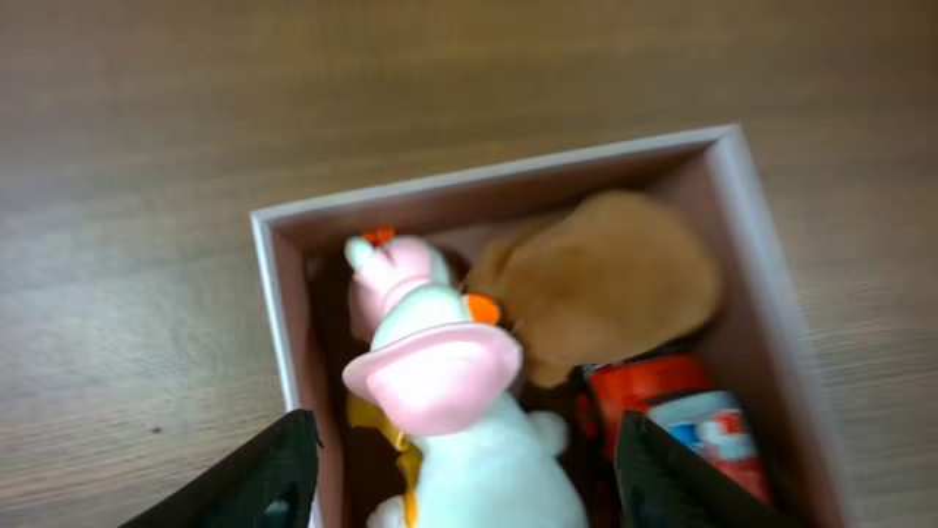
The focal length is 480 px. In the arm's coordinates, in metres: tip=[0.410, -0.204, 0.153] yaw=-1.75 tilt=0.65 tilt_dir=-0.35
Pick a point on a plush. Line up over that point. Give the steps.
Plush: at (601, 279)
Going straight down, the gripper lands at: (439, 397)
Gap right in the image: about 0.062 m
Gap up in the image: about 0.046 m
Image right, in the arm's axes = (cos(yaw), sin(yaw)) = (cos(-1.75), sin(-1.75)) = (-0.178, -0.984)
Image up, in the arm's axes = (-sin(yaw), cos(yaw)) = (0.984, -0.178)
Move = gap right * image right + gap up * image up = 0.062 * (-0.178, -0.984) + 0.046 * (0.984, -0.178) = (0.034, -0.069) m
Target = tip + move = (0.410, -0.204) + (0.034, -0.069) = (0.444, -0.273) m
Length of the move = sqrt(0.034^2 + (-0.069)^2) = 0.077 m
Lined up before moving (within 0.02 m)? 0.077 >= 0.02, so no
